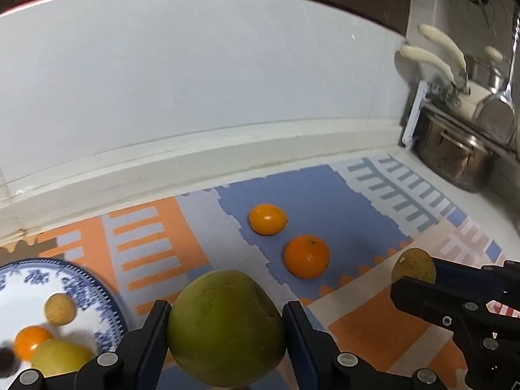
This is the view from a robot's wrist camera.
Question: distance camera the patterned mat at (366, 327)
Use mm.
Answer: That's 207 millimeters.

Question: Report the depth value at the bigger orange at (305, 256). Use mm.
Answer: Somewhere near 229 millimeters.

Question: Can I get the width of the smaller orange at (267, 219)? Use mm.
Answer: I'd estimate 40 millimeters.

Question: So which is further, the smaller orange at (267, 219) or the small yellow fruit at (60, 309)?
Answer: The smaller orange, by depth.

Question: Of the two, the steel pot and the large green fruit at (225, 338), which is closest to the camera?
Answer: the large green fruit

